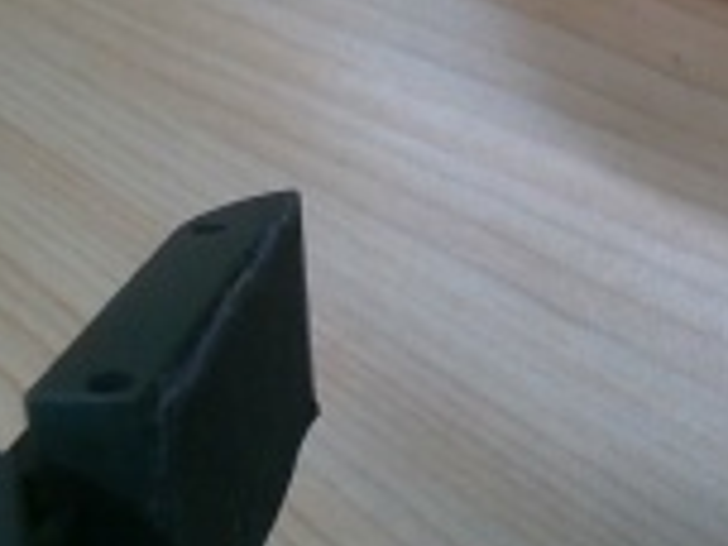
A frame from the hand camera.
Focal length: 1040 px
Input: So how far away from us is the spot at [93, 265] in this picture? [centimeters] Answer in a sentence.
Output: The distance between the lens and the spot at [93, 265] is 16 centimeters.
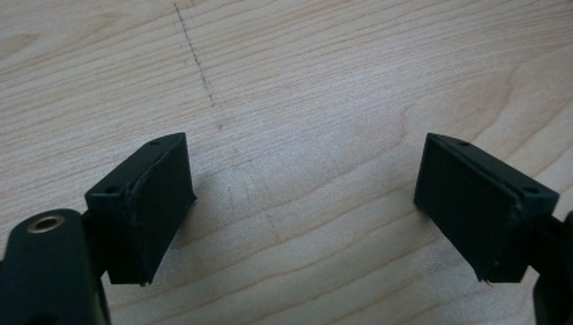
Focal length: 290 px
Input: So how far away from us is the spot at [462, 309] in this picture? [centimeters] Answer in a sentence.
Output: The distance between the lens and the spot at [462, 309] is 9 centimeters.
